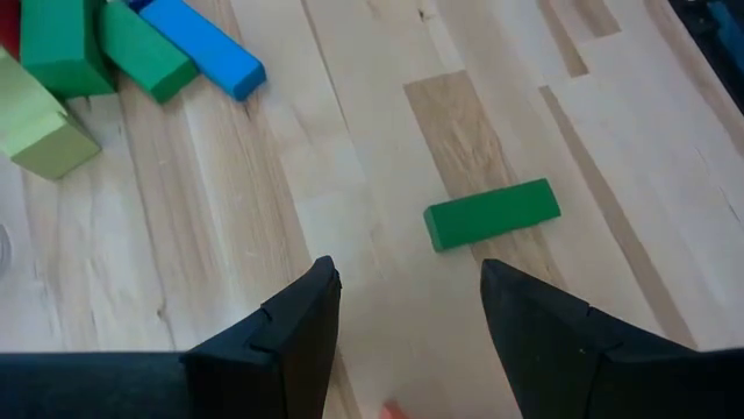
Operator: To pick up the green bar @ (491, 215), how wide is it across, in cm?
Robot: about 2.5 centimetres
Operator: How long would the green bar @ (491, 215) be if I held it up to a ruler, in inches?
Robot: about 3.0 inches
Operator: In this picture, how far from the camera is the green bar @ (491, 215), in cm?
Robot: about 20.9 centimetres
